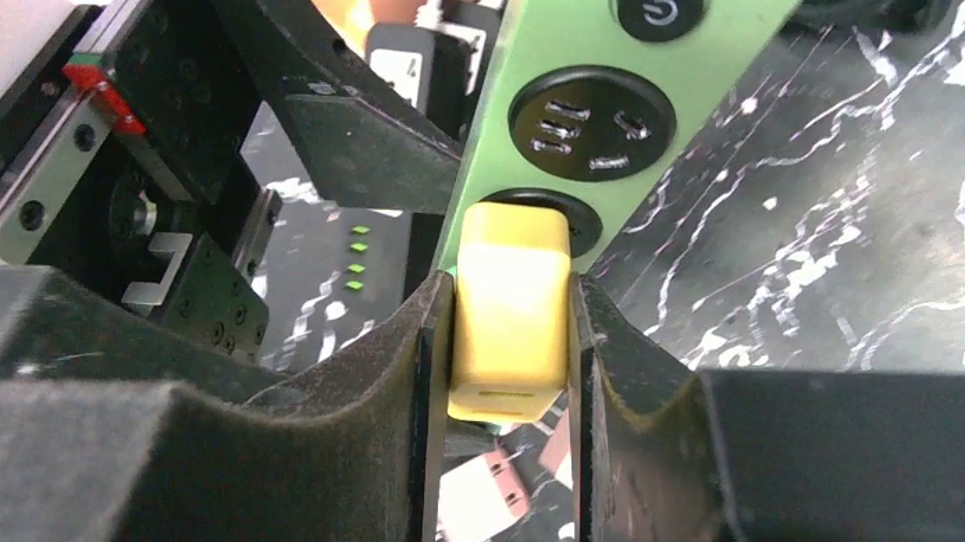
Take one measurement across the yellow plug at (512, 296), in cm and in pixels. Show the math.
Physical size ≈ 5.2 cm
Endpoints: (505, 421), (518, 206)
Size in the image = √((518 - 505)² + (421 - 206)²) = 215 px
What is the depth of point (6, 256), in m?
0.111
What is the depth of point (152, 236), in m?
0.160
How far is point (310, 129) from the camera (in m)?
0.191
